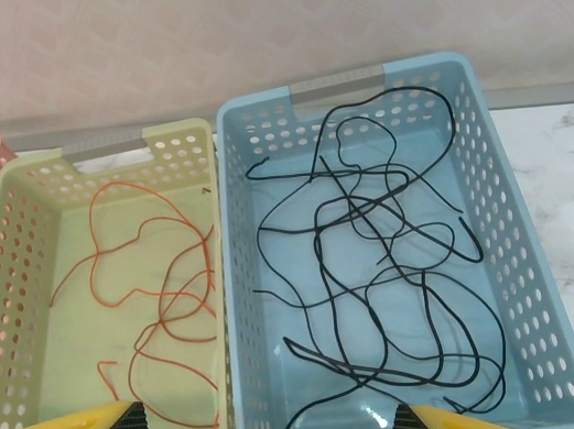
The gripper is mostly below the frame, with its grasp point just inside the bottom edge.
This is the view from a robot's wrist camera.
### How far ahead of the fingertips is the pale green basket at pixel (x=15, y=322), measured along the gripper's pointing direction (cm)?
~25.6 cm

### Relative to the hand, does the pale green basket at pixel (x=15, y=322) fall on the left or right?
Left

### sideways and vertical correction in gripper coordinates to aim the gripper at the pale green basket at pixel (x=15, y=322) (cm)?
23.1 cm left / 15.1 cm down

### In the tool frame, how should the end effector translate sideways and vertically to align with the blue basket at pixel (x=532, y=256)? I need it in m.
0.170 m right / 0.049 m down

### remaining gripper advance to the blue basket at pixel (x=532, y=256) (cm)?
~18.5 cm

